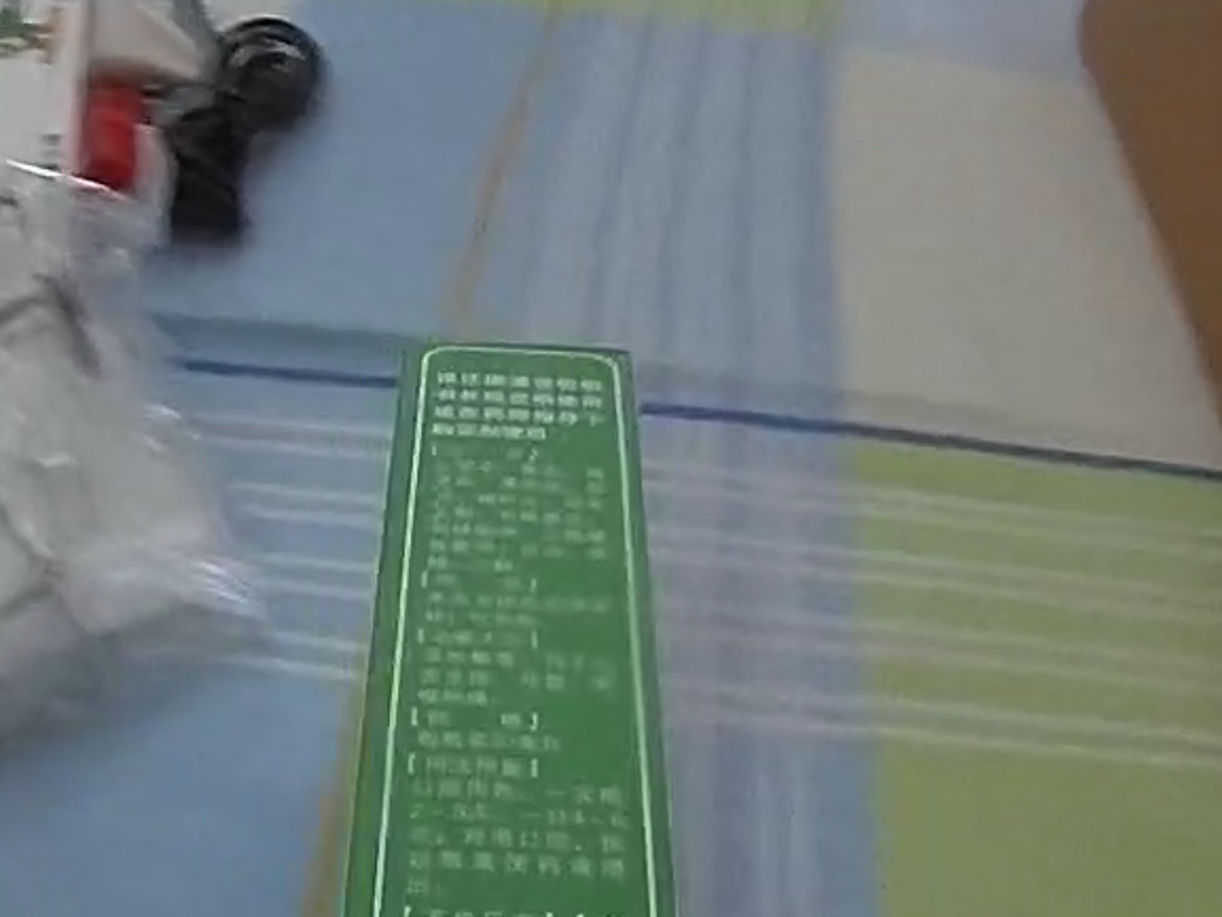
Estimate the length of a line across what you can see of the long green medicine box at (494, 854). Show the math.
Real size ≈ 2.5 cm
Opposite edges: (350, 854), (666, 854)
Apparent size = 666 - 350 = 316 px
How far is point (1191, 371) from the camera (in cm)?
31.2
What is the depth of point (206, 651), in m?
0.239
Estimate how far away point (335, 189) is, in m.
0.334
